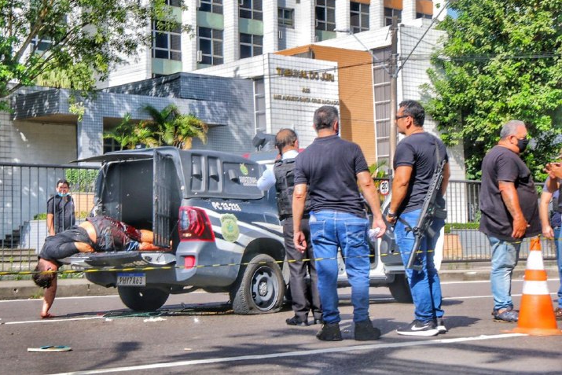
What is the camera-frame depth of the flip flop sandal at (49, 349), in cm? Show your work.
Edges: (27, 349), (72, 348)
True size parallel to the image plane ~ 34.6 cm
Apparent size = sqrt((72 - 27)**2 + (349 - 348)**2) = 45 px
Focal length ~ 940 px
Distance = focal length * true size / apparent size = 940 * 34.6 / 45 = 722.8 cm
